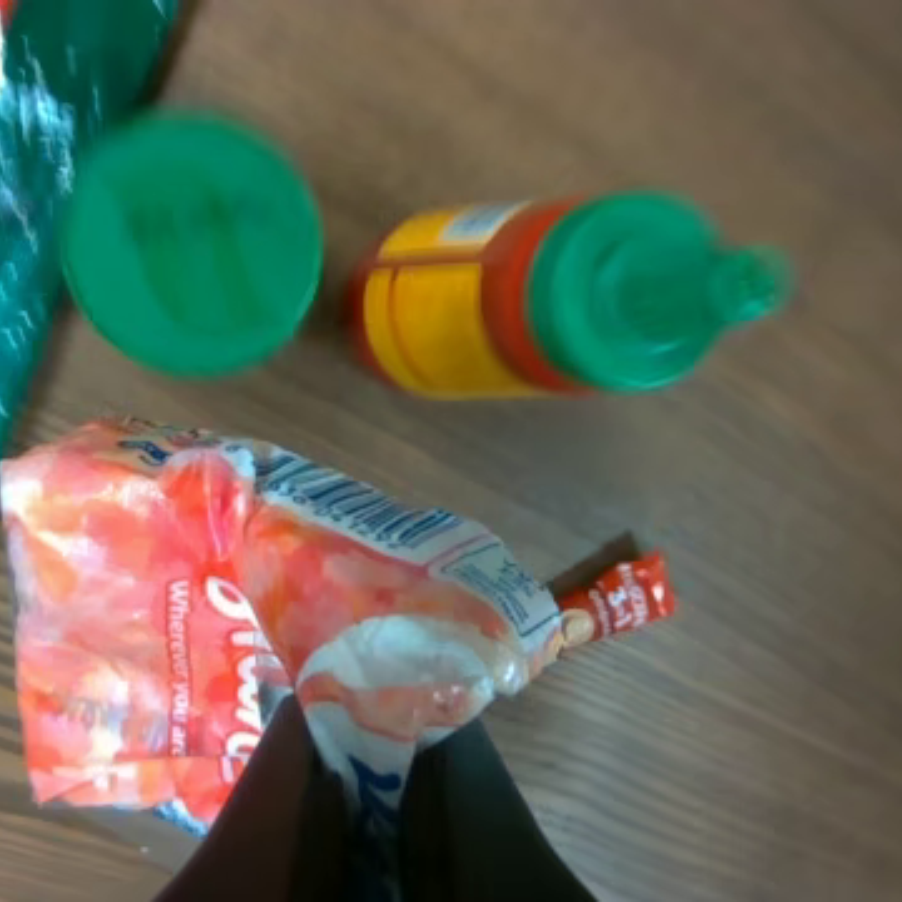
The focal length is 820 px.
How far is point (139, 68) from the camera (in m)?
0.26
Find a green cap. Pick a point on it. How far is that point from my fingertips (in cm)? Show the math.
Where the fingertips would meet: pixel (367, 741), depth ≈ 9.5 cm
Green cap: pixel (191, 234), depth ≈ 20.5 cm
Ahead = object depth - fingertip depth = 20.5 - 9.5 = 11.0 cm
Right of the fingertips ≈ -4.5 cm
Down from the fingertips ≈ -8.9 cm
Straight-line distance = sqrt(ahead^2 + right^2 + down^2) = sqrt(11.0^2 + (-4.5)^2 + (-8.9)^2) = 14.8 cm
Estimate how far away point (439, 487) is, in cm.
32.3
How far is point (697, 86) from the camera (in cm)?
33.0
